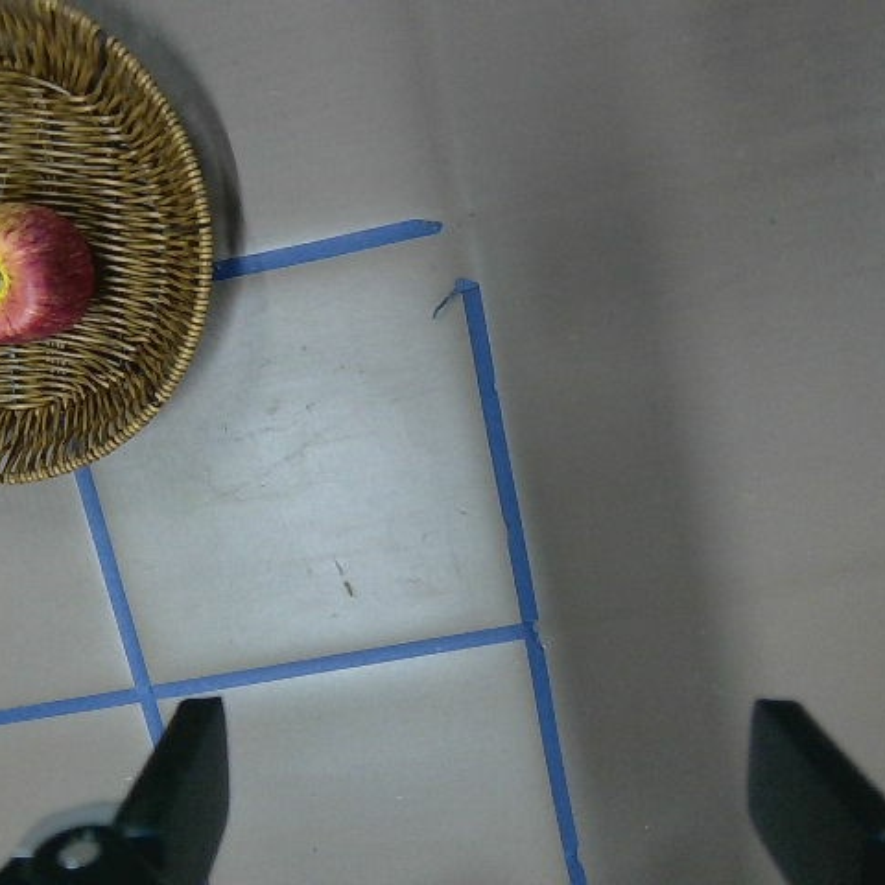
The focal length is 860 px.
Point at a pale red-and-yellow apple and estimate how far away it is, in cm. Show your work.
Pixel: (11, 262)
Opposite edges: (13, 203), (13, 342)
Apparent span = 342 - 203 = 139 px
True span ~ 6.4 cm
Depth = focal length * true span / apparent span = 860 * 6.4 / 139 = 39.6 cm
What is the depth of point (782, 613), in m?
0.492
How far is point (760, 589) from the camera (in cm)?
48.9
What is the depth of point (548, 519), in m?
0.483
